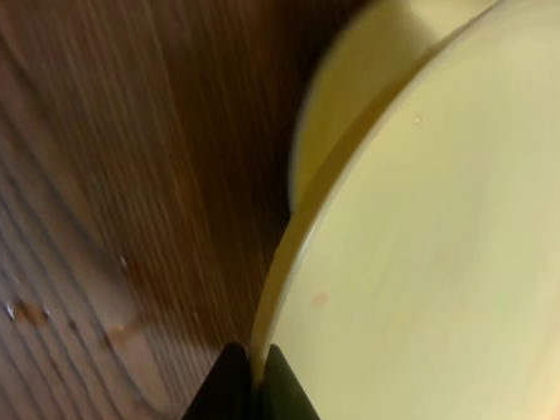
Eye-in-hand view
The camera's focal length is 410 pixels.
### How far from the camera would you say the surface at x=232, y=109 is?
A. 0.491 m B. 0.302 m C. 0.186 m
C

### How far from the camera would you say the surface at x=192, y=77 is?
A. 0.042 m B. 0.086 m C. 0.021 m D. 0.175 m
D

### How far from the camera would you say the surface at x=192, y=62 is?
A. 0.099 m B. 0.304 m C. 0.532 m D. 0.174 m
D

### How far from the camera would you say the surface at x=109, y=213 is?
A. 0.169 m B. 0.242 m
A

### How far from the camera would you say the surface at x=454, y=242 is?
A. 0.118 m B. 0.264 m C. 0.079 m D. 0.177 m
A

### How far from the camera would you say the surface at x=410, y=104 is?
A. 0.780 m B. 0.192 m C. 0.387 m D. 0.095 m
D

